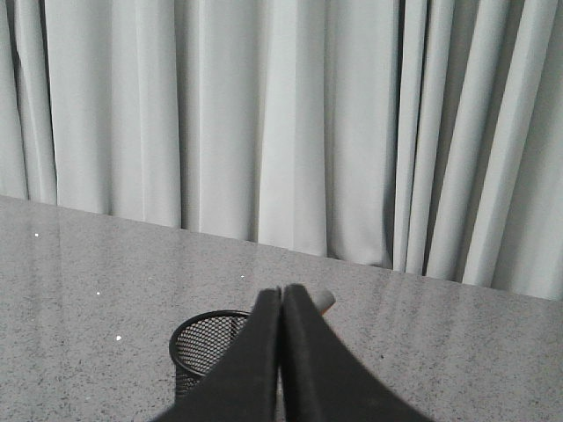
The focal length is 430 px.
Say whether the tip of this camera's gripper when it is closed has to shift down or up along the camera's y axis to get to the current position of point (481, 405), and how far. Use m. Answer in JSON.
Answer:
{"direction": "down", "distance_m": 0.172}

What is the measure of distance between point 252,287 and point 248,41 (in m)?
0.403

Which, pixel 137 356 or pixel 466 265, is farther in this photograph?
pixel 466 265

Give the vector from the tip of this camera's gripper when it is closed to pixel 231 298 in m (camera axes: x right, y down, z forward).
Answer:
(-0.074, 0.101, 0.475)

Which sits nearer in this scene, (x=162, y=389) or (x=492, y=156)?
(x=162, y=389)

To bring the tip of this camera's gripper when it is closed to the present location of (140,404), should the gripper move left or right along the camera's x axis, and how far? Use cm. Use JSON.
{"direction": "left", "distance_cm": 13.2}

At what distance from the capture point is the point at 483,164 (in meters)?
0.697

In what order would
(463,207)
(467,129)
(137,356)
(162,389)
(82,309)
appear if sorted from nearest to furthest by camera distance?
(162,389) → (137,356) → (82,309) → (467,129) → (463,207)

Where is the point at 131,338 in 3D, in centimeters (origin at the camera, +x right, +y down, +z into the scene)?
(-17.2, 15.3, 48.7)

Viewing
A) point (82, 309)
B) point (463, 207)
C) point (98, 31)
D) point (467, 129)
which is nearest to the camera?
point (82, 309)

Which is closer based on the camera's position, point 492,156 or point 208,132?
point 492,156

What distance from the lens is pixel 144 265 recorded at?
0.666 m

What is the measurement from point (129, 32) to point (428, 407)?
2.385ft

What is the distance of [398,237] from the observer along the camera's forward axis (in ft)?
2.415

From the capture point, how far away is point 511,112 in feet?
2.113

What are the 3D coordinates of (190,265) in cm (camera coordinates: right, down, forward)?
(-14.8, 10.1, 67.5)

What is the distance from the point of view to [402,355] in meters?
0.503

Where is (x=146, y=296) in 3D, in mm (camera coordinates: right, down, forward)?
(-185, 127, 577)

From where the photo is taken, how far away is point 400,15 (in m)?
0.674

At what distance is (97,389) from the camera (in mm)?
406

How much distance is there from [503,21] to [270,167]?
1.358ft

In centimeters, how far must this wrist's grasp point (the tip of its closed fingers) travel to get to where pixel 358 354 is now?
41.3

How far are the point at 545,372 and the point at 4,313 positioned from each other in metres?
0.632

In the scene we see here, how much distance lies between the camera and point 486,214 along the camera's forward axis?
2.282 feet

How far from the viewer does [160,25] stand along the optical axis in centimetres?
72.6

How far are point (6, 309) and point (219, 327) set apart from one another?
311mm

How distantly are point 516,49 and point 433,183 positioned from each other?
0.746ft
